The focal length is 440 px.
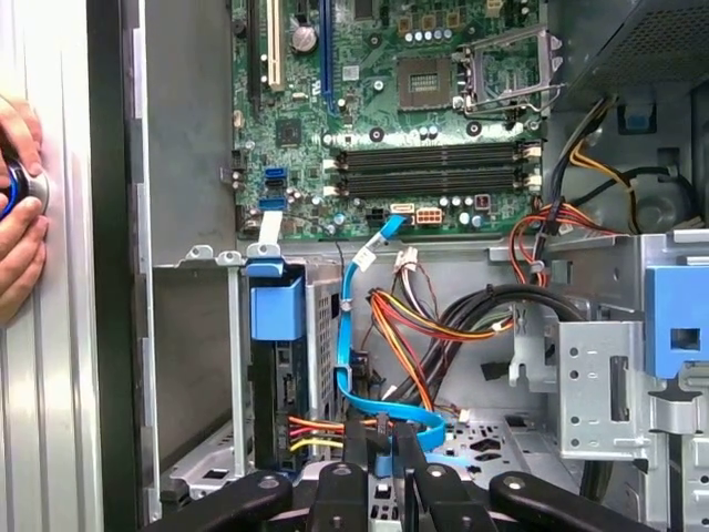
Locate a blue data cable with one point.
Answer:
[345,333]

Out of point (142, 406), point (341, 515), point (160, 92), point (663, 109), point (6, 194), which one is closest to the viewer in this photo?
point (341, 515)

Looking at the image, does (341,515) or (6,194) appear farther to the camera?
(6,194)

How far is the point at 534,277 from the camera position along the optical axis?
31.4cm

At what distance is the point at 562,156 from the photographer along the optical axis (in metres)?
0.316

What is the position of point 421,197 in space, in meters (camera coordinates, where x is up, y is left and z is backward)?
(0.057, -0.052, -0.342)

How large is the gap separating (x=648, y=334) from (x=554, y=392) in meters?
0.142

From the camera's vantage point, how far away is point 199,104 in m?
0.319

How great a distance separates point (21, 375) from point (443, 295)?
0.409m

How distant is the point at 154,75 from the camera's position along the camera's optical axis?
0.268m

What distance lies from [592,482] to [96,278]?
10.13 inches

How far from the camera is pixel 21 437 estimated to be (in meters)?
0.421

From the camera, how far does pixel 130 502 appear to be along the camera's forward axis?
212mm

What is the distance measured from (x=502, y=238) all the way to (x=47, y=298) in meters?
0.420

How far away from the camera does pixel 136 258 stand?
0.215 m

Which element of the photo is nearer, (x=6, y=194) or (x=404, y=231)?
(x=404, y=231)

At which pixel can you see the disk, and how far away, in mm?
(278, 378), 220 mm

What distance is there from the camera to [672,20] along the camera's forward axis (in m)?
0.213

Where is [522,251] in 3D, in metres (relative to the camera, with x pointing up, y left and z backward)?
(0.015, -0.121, -0.316)
